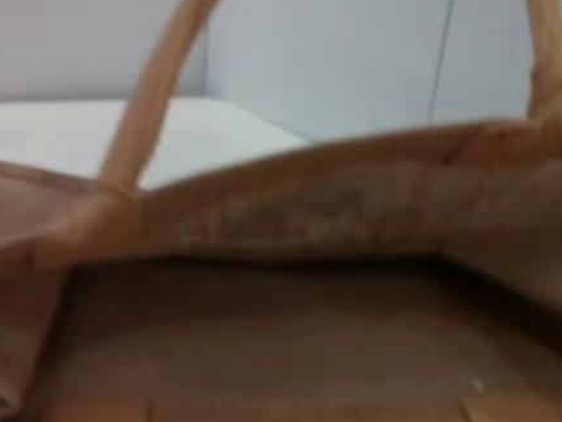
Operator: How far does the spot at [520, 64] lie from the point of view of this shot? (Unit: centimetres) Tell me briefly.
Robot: The camera is 50.0cm from the spot at [520, 64].
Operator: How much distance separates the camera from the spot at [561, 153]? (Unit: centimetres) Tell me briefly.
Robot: 27.2cm or so.
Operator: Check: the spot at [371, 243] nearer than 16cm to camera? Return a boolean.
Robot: false
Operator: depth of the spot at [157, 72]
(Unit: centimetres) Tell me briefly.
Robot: 26.7cm, roughly.
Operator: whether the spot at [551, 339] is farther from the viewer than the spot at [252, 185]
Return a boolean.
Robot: true
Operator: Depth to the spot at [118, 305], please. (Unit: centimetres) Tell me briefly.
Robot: Around 34.8cm.
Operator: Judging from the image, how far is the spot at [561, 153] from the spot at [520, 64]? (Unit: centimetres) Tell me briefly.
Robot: About 24.4cm, straight-line.
